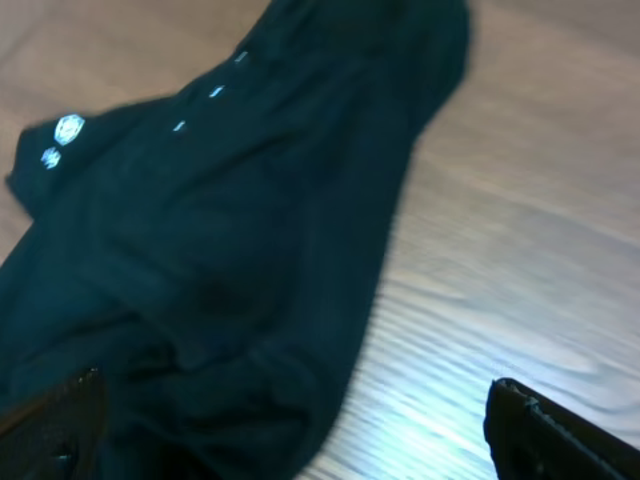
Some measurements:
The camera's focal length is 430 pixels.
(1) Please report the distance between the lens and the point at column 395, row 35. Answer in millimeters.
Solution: Roughly 327 mm from the viewpoint.
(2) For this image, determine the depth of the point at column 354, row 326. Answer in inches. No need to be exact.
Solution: Somewhere near 11 in.
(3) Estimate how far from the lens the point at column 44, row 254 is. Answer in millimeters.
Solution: About 265 mm from the camera.
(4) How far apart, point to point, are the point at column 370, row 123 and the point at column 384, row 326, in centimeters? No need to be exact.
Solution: I get 14 cm.
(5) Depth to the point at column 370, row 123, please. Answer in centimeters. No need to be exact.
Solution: Roughly 30 cm from the viewpoint.
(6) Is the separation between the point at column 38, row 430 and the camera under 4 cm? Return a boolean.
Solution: False
